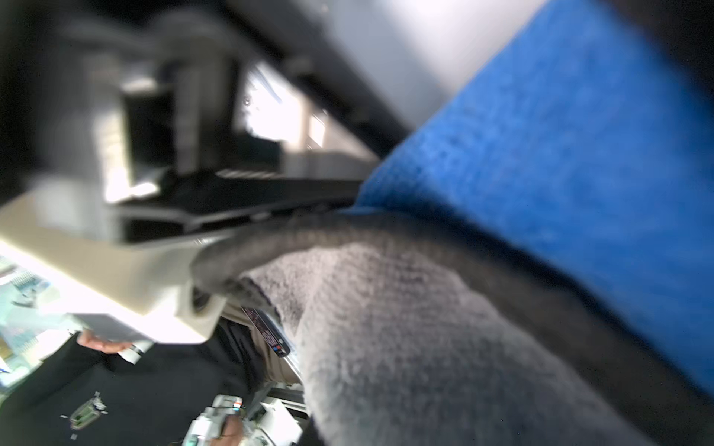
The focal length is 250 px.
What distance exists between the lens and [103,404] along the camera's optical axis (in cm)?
63.9

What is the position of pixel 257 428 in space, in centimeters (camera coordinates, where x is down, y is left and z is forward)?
(50.3, 24.8, 62.3)

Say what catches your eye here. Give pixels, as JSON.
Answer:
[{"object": "grey cloth", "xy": [406, 327]}]

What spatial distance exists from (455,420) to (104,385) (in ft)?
3.265

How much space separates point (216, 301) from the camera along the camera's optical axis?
4.07 inches

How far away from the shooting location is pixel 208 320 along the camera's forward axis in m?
0.099

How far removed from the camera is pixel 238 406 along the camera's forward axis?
0.241 ft

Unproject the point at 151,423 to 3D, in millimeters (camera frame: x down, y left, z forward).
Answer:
(503, 524, 638)

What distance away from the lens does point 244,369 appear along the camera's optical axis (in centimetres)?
74.5

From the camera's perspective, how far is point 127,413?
63.9cm

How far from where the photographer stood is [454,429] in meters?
0.052

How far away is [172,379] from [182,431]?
124 millimetres

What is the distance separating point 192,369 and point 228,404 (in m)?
0.864

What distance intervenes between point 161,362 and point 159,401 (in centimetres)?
9.1

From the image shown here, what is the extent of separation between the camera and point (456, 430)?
5.2 centimetres
